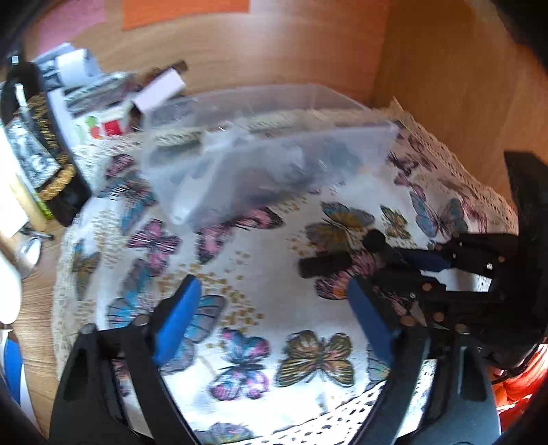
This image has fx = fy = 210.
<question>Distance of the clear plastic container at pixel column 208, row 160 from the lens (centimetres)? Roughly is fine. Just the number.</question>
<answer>13</answer>
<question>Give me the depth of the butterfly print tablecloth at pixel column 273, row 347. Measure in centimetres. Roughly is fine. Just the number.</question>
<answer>12</answer>
